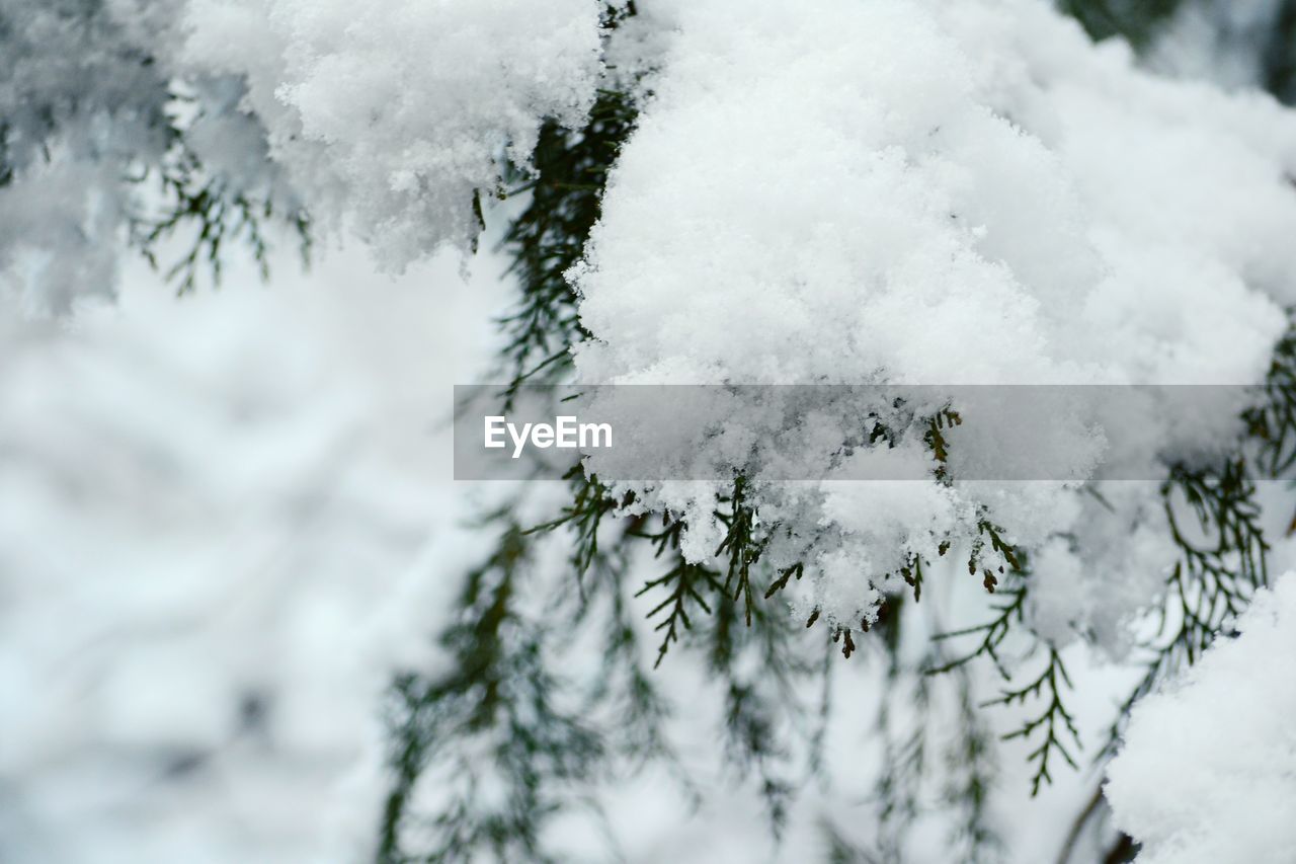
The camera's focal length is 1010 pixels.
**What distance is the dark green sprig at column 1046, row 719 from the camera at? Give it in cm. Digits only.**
24.3

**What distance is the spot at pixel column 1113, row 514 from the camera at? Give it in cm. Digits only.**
27.0

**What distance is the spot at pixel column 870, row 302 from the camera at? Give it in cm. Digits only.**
17.3

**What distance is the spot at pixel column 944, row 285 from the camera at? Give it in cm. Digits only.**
17.3

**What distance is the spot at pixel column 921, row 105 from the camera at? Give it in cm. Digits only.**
19.1

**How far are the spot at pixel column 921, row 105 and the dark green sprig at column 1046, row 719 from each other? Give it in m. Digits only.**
0.148

